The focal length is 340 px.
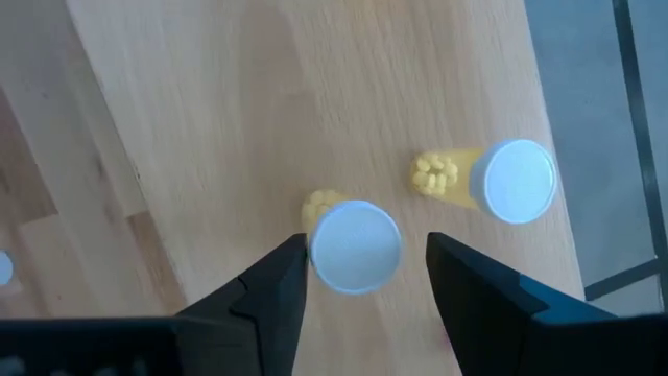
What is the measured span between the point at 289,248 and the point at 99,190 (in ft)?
0.817

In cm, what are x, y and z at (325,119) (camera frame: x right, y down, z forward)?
(-0.7, -3.1, 15.1)

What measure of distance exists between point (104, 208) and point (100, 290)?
0.068 m

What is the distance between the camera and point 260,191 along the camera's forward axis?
14.9 cm

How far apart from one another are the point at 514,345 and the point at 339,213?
0.051 m

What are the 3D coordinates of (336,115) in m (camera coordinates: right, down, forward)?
(-0.002, -0.033, 0.151)

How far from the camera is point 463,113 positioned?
164 mm

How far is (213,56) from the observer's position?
0.456ft

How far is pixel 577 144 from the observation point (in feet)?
4.490

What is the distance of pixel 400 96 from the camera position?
0.514 ft

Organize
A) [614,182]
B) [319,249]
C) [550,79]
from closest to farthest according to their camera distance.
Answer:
1. [319,249]
2. [550,79]
3. [614,182]

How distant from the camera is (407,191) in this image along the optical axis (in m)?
0.162

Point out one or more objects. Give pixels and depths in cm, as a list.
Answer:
- yellow bottle (355, 248): 9.4 cm
- shelf board (209, 124): 14.2 cm

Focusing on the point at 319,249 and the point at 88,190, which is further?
the point at 88,190

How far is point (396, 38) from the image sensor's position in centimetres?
15.3

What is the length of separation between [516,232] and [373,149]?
0.297 feet

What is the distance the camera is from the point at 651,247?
1.523 meters

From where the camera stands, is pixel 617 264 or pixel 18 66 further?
pixel 617 264
